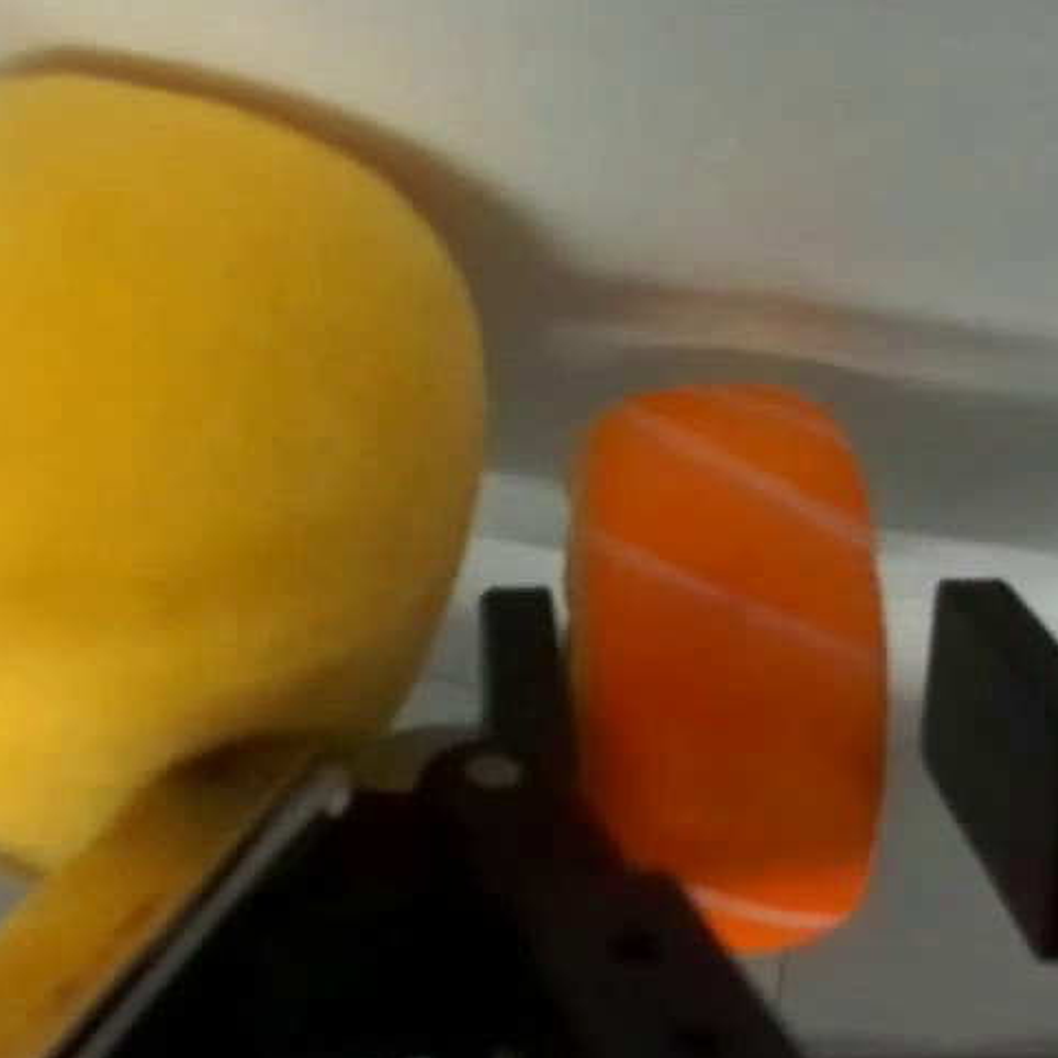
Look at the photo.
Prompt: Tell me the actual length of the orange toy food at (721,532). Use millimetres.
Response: 55mm

